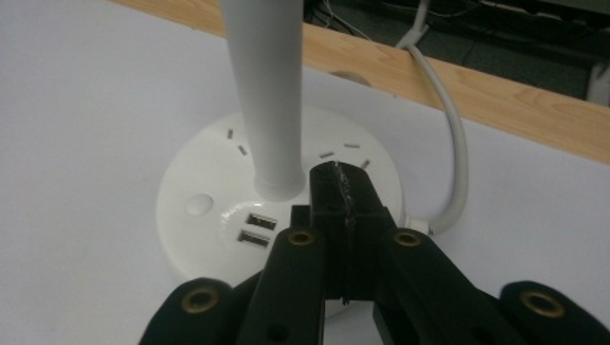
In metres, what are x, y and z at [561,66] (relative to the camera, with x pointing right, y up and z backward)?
(1.126, 0.462, -1.359)

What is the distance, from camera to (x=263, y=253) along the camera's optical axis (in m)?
0.128

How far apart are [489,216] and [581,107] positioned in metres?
0.175

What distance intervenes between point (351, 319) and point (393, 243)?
0.084 metres

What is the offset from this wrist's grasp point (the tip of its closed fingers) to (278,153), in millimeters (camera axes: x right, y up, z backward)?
(-19, 14, -10)

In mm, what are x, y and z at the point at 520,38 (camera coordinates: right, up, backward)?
(1040, 647, -1496)

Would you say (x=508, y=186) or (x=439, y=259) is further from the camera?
(x=508, y=186)

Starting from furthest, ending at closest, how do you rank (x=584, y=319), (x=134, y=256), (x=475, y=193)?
(x=475, y=193)
(x=134, y=256)
(x=584, y=319)

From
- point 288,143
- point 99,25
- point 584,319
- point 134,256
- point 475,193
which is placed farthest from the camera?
point 99,25

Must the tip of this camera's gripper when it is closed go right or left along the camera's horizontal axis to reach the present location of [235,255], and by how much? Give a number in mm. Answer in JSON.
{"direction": "left", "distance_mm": 37}

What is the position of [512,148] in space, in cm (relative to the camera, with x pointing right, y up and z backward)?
(13.7, 1.5, -20.3)

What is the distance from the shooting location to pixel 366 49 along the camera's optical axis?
0.315m

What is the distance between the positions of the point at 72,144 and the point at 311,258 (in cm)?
21.2

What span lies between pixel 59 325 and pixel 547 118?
0.344 metres

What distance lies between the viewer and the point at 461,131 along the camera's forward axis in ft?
0.673

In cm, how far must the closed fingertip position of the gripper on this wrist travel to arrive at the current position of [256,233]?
4.1

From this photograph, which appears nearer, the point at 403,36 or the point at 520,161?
the point at 520,161

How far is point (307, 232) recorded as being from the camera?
0.075 m

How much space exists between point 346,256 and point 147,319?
0.111 metres

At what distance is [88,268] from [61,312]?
21 millimetres

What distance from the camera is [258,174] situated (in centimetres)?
14.1

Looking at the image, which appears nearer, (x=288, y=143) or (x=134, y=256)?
(x=288, y=143)

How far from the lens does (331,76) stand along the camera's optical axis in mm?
254

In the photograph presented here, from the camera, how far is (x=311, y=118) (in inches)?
7.02

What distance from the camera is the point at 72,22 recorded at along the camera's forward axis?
30.7 cm

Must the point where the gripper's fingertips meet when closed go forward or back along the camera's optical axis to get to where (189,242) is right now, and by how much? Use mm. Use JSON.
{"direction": "forward", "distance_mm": 19}

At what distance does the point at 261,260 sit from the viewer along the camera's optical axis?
126 millimetres
